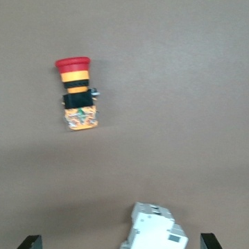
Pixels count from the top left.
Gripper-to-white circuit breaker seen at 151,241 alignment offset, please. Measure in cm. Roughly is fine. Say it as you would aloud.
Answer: Three centimetres to the right, then seven centimetres down.
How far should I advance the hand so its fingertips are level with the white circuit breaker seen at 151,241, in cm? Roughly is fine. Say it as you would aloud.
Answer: Fourteen centimetres.
